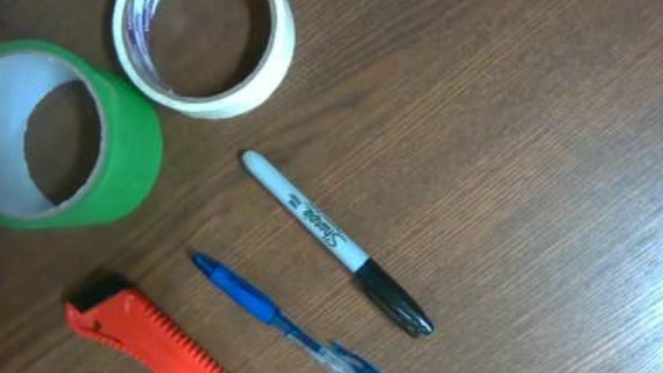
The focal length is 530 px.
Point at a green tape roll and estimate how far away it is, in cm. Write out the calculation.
Position in the image: (4, 82)
Edge pixels: (50, 43), (50, 227)
Apparent size = 227 - 43 = 184 px
Actual size ≈ 8.6 cm
Depth = focal length · actual size / apparent size = 530 · 8.6 / 184 = 24.8 cm
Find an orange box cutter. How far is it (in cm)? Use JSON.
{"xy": [114, 316], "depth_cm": 28.3}
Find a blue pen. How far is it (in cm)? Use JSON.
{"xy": [347, 365], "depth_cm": 28.6}
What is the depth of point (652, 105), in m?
0.278
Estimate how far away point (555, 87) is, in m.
0.281
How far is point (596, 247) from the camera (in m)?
0.280
